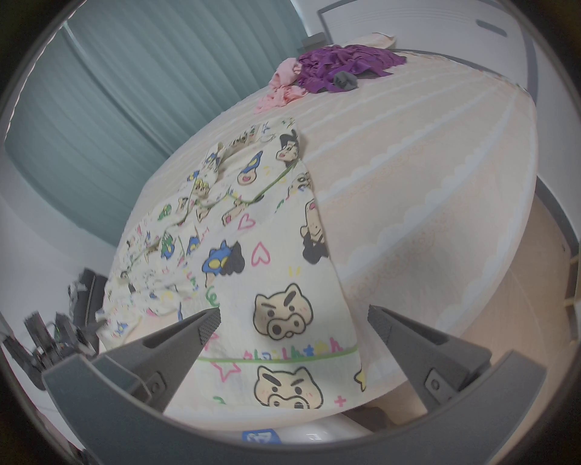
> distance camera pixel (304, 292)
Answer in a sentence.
Pixel (304, 292) sits about 0.114 m away.
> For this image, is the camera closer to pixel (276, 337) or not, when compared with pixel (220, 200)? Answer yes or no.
Yes
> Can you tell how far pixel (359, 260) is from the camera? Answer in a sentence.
Pixel (359, 260) sits about 0.114 m away.
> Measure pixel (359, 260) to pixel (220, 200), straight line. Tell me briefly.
About 0.195 m, straight-line.
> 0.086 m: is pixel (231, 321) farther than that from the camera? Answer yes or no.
Yes
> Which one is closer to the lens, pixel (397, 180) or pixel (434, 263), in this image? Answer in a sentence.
That would be pixel (434, 263).
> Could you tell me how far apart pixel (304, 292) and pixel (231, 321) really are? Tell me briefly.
About 0.068 m.
